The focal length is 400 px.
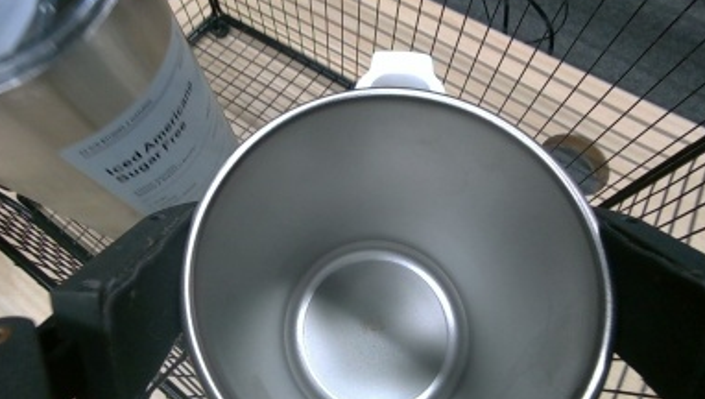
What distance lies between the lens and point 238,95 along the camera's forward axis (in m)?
0.30

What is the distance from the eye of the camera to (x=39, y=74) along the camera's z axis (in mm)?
96

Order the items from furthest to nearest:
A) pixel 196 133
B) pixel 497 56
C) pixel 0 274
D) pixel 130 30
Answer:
1. pixel 497 56
2. pixel 0 274
3. pixel 196 133
4. pixel 130 30

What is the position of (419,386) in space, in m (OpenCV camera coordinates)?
(0.018, 0.050, 0.108)

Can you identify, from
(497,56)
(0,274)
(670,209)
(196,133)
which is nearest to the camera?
(196,133)

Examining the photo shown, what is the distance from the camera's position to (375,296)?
120mm

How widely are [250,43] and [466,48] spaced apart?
0.576 ft

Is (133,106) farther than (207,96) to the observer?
No

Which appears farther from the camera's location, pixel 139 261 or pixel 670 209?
pixel 670 209

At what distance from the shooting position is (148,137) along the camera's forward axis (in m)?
0.14

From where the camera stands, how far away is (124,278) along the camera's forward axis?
0.06 meters

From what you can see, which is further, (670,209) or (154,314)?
(670,209)

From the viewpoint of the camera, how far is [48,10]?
10.0 centimetres

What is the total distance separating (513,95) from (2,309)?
37.1 cm

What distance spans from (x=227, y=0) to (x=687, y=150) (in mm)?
337

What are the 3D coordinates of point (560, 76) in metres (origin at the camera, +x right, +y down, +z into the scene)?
(0.164, -0.097, 0.316)

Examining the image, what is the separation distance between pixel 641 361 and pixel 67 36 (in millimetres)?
143

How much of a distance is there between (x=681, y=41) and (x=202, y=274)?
60.88 inches

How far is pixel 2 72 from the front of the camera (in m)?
0.09

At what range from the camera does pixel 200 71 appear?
16.5 centimetres

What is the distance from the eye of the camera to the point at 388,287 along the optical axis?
12.1cm

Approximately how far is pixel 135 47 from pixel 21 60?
0.092 ft

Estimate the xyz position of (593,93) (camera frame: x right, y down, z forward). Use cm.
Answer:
(18.8, -8.3, 31.1)
